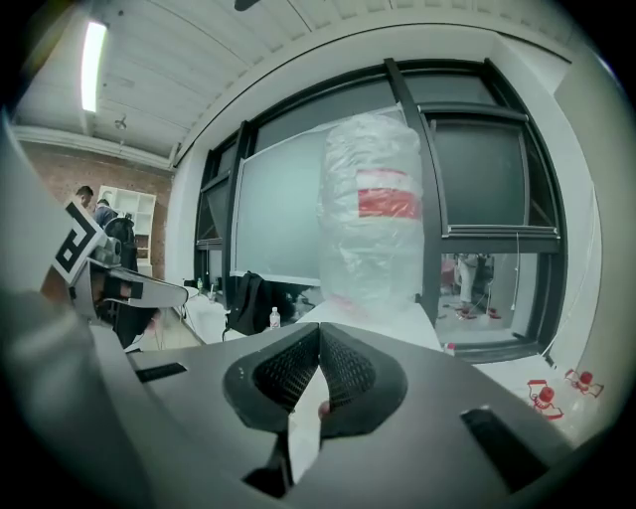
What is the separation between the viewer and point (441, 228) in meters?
0.616

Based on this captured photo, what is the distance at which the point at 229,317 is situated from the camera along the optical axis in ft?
3.457

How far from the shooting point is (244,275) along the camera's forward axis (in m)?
1.143

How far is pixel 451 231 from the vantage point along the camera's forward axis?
59.4cm

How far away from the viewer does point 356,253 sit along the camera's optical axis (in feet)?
0.906

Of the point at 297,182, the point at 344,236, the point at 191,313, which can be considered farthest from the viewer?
the point at 191,313

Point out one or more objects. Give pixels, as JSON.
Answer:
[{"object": "tube light", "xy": [94, 55]}, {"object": "brick wall", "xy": [98, 169]}]

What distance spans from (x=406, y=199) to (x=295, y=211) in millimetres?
930

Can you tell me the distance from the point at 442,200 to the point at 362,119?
62.6 cm

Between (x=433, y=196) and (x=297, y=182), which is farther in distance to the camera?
(x=297, y=182)

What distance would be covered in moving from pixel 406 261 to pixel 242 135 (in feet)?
6.915

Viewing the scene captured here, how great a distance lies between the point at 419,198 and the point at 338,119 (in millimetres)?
1120

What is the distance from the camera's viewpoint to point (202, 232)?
184.0 centimetres

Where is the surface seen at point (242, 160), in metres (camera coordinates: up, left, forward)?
(1.008, 0.874, 1.455)

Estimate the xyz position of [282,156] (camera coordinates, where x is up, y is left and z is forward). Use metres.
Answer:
(0.816, 0.327, 1.182)

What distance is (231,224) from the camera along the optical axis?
1427 millimetres

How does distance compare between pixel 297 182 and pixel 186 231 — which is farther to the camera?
pixel 186 231

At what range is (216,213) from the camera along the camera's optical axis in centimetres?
171.3
